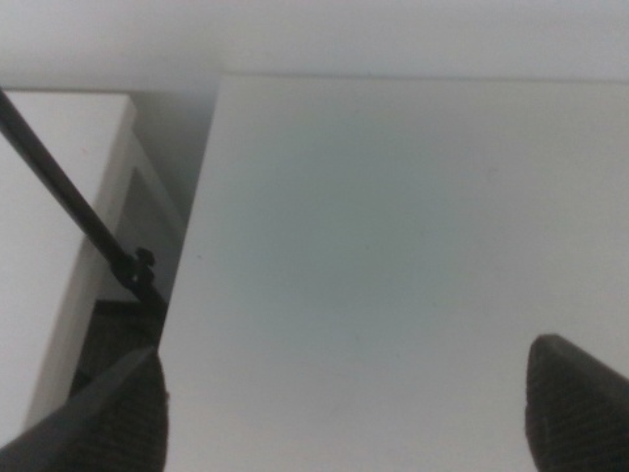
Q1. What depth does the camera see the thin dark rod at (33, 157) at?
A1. 465 mm.

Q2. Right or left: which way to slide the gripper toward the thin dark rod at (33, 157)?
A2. Left.

